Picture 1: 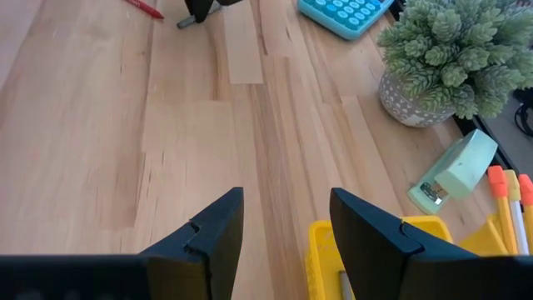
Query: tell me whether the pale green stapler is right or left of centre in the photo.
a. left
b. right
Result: b.
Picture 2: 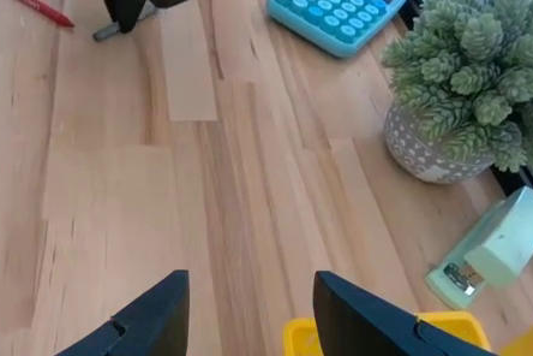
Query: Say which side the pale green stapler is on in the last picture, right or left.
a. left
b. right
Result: b.
